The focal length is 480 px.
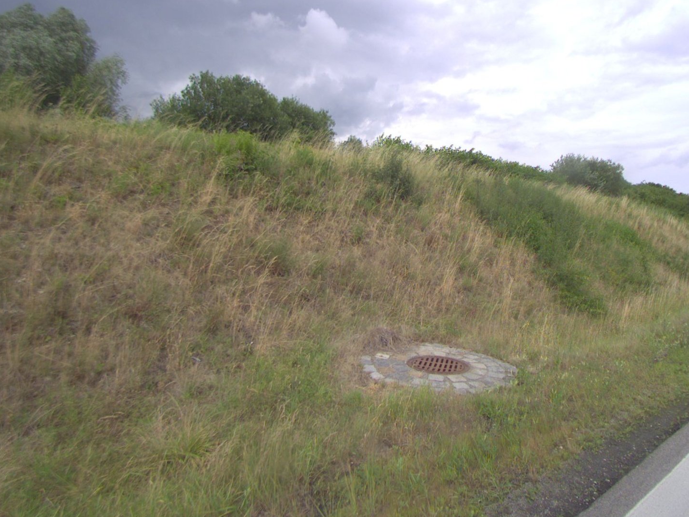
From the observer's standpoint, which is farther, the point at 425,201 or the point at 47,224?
the point at 425,201

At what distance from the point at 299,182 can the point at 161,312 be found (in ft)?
17.2

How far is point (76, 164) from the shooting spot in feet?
25.1

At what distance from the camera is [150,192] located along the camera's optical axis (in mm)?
7982

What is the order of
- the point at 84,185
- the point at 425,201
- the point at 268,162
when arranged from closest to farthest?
the point at 84,185 < the point at 268,162 < the point at 425,201

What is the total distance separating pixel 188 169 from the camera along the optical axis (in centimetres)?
891

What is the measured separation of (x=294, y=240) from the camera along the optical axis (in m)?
7.89

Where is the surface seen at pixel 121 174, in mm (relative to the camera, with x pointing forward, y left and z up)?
(7795, 3495, 1275)

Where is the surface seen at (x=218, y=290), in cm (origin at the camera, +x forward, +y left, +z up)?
(653, 167, -41)

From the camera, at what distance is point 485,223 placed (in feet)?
43.5

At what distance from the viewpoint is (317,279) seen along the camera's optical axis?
7518mm

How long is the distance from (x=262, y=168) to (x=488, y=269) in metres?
5.37

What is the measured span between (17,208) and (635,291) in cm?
1475

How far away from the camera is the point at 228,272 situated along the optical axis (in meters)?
7.10

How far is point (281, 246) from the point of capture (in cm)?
757

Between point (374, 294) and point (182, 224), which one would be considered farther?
point (374, 294)

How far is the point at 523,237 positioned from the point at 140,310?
10522 millimetres

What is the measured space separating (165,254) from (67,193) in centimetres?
168

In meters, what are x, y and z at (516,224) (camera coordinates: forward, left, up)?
(14.01, -5.21, 0.98)

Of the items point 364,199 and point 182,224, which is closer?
point 182,224

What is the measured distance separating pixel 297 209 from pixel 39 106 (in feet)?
17.0

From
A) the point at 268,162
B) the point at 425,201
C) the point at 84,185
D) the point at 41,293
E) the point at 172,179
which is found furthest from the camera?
the point at 425,201

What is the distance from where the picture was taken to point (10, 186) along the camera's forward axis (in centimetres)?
666
